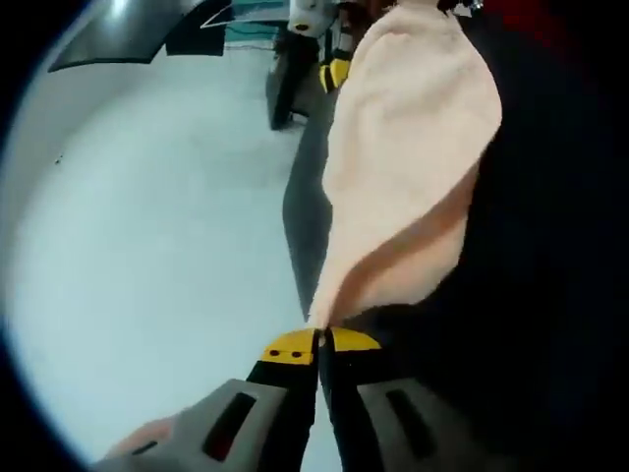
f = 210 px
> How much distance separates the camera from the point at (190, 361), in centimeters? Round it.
38 cm
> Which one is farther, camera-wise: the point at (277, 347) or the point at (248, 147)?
the point at (248, 147)
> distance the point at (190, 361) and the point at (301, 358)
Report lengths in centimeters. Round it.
51 cm
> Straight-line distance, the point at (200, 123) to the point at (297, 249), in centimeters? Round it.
94 cm
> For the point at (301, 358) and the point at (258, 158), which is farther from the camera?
the point at (258, 158)
